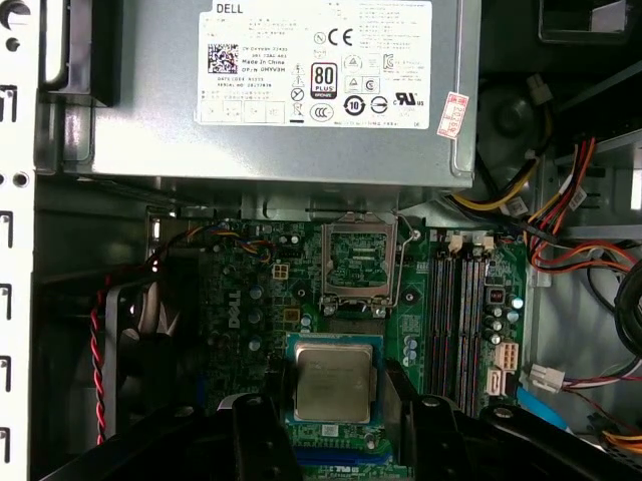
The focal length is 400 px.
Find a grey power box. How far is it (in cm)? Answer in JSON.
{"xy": [280, 100], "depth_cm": 13.3}
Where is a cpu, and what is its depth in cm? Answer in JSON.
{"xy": [334, 378], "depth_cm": 15.7}
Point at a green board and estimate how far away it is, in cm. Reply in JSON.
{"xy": [251, 302], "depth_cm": 27.7}
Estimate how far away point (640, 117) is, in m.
0.203
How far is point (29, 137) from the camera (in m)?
0.118
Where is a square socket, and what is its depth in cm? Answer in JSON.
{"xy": [357, 260], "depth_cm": 27.4}
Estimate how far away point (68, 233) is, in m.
0.140
